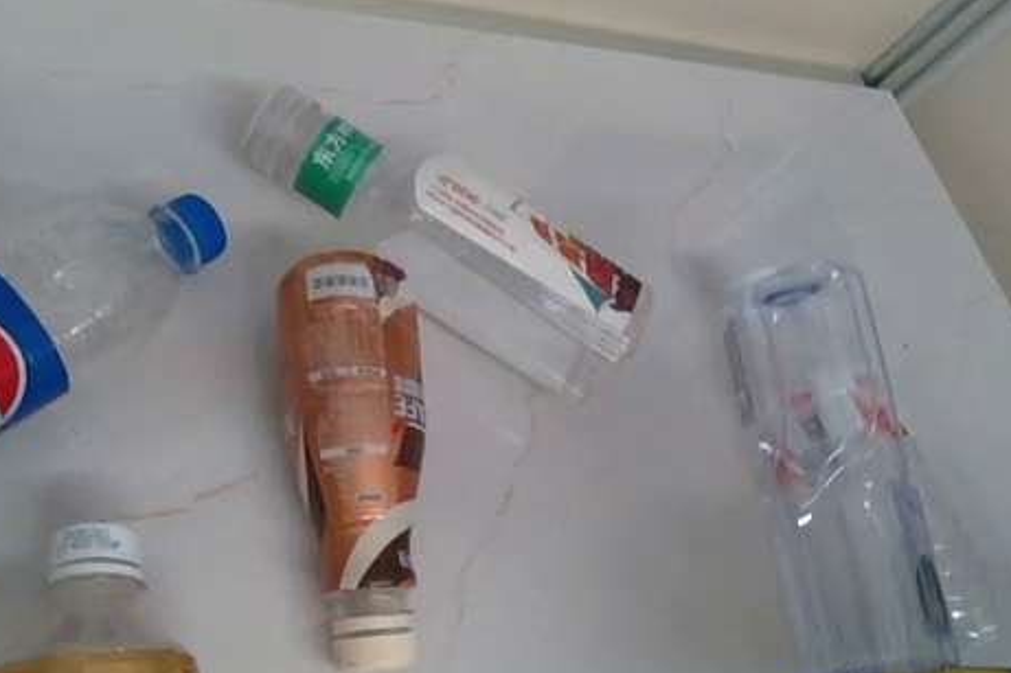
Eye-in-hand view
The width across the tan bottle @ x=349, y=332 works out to 50 millimeters.
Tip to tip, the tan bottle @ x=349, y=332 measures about 162 millimeters.
